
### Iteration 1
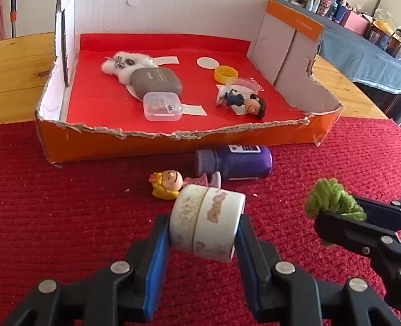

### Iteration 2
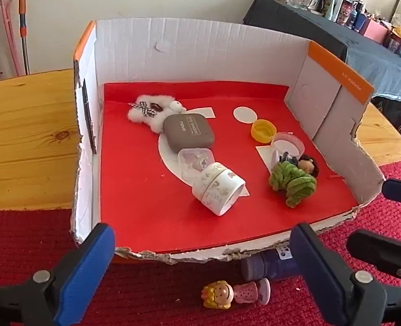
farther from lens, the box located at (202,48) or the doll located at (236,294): the box
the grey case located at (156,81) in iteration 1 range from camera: 236 mm
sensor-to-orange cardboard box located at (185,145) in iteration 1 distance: 183 mm
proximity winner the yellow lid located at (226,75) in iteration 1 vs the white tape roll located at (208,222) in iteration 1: the white tape roll
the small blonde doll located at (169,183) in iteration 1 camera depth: 164 mm
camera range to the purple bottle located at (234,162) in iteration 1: 181 mm
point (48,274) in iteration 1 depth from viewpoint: 118 mm
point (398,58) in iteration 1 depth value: 1124 mm
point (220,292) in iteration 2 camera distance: 152 mm
